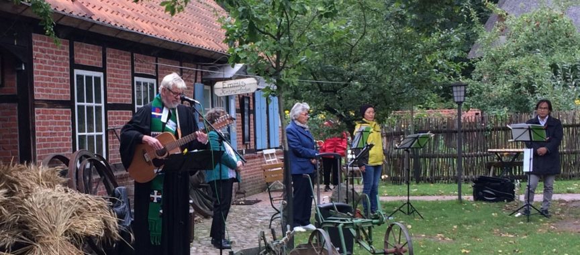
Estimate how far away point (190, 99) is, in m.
5.633
